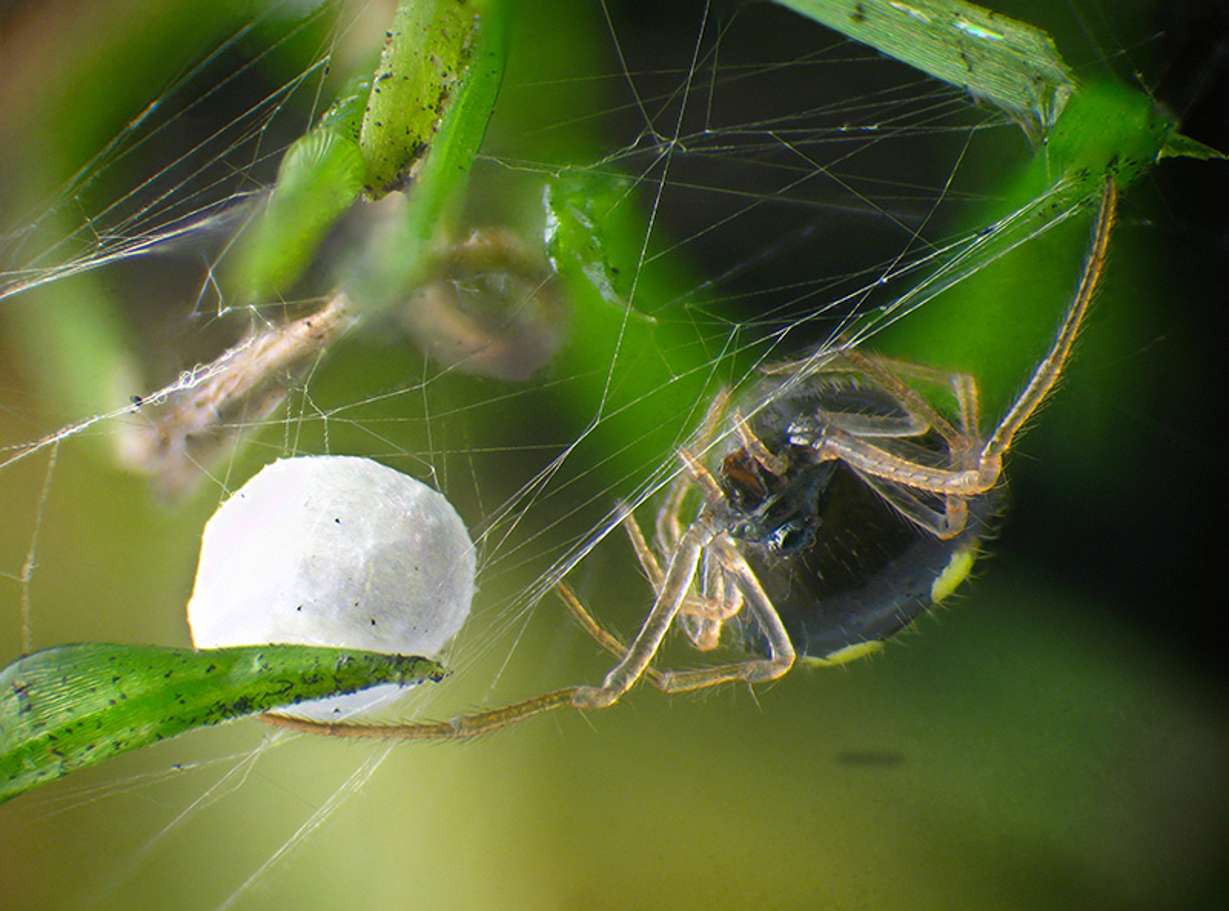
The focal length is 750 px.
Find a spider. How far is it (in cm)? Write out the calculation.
Pixel: (804, 520)
Opposite edges: (300, 728), (1105, 255)
Size in pixels = √((1105 - 300)² + (728 - 255)²) = 934 px
Real size ≈ 1.2 cm
Depth = focal length × real size / size in pixels = 750 × 1.2 / 934 = 1.0 cm
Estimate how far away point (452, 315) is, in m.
0.009
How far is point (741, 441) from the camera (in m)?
0.009
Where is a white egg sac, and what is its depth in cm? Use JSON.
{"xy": [332, 564], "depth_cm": 0.7}
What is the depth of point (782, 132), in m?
0.009
